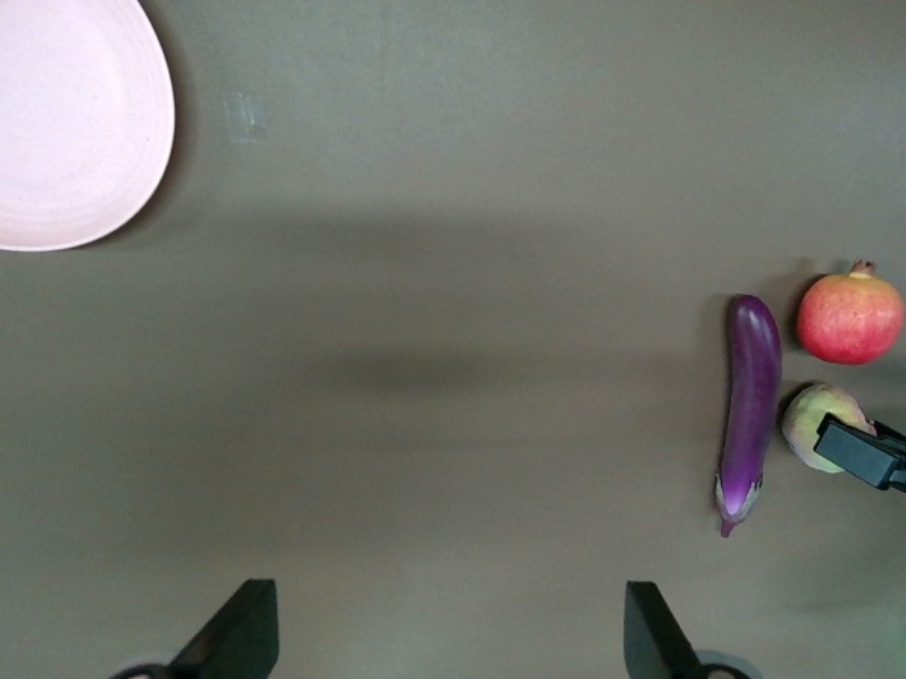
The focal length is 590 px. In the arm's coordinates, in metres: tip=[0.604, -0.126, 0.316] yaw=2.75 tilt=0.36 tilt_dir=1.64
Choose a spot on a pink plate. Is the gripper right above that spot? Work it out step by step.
Pink plate: at (85, 82)
Spot straight below the gripper: (405, 289)
Error right in the picture: about -0.188 m
Error up in the picture: about 0.148 m
Picture right, in the arm's axes = (cos(yaw), sin(yaw)) = (cos(2.75), sin(2.75)) = (-0.924, 0.382)
Picture up, in the arm's axes = (-sin(yaw), cos(yaw)) = (-0.382, -0.924)
Move = error right * picture right + error up * picture up = -0.188 * (-0.924, 0.382) + 0.148 * (-0.382, -0.924) = (0.117, -0.209) m
Goal = tip + move = (0.604, -0.126) + (0.117, -0.209) = (0.721, -0.335) m
Length of the move = sqrt(0.117^2 + (-0.209)^2) = 0.240 m
Lined up (within 0.02 m)? 0.240 >= 0.02, so no
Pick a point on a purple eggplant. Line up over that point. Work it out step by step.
Purple eggplant: at (756, 353)
Spot straight below the gripper: (405, 289)
Error right in the picture: about 0.286 m
Error up in the picture: about -0.065 m
Picture right, in the arm's axes = (cos(yaw), sin(yaw)) = (cos(2.75), sin(2.75)) = (-0.924, 0.382)
Picture up, in the arm's axes = (-sin(yaw), cos(yaw)) = (-0.382, -0.924)
Move = error right * picture right + error up * picture up = 0.286 * (-0.924, 0.382) + (-0.065) * (-0.382, -0.924) = (-0.239, 0.169) m
Goal = tip + move = (0.604, -0.126) + (-0.239, 0.169) = (0.365, 0.043) m
Length of the move = sqrt((-0.239)^2 + 0.169^2) = 0.293 m
Lined up to begin with (within 0.02 m)? 0.293 >= 0.02, so no
